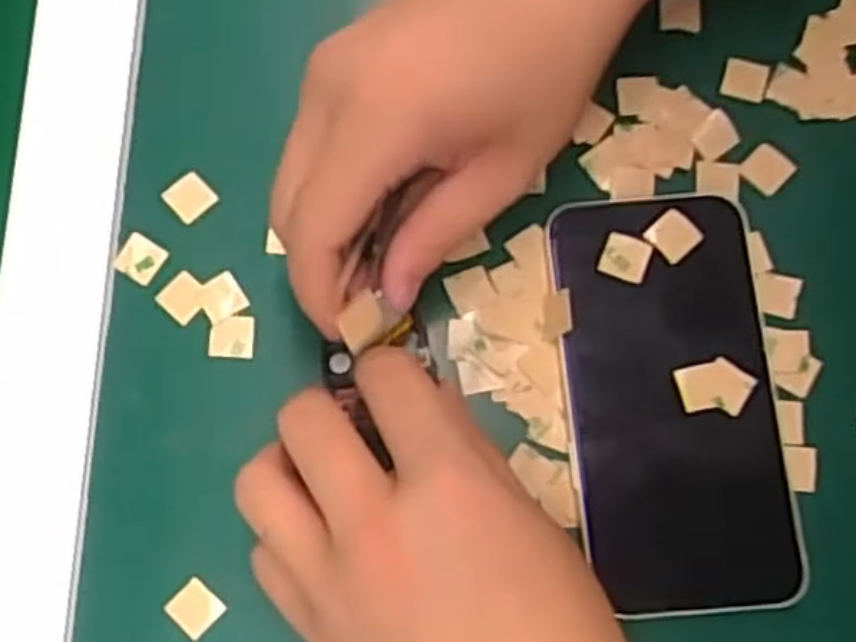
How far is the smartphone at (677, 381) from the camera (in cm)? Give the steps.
Opposite edges: (649, 198), (701, 615)
True span parallel to the image plane ≈ 14.5 cm
Span in the image = √((701 - 649)² + (615 - 198)²) = 420 px
Focal length ≈ 950 px
Distance = focal length · true span / span in the image = 950 · 14.5 / 420 = 32.8 cm
